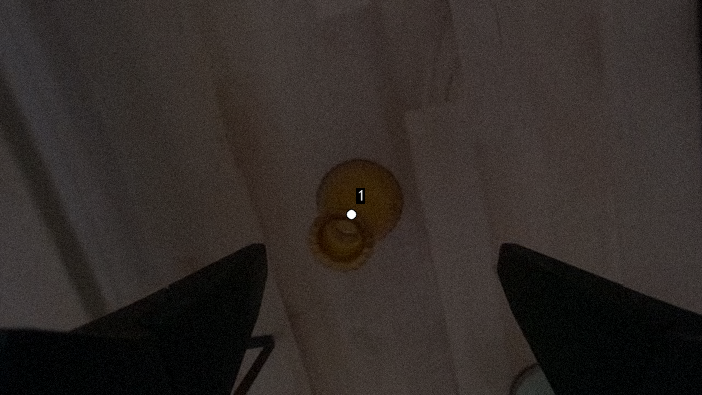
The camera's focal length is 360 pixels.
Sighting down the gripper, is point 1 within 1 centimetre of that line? nope
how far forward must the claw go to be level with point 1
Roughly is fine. 9 centimetres
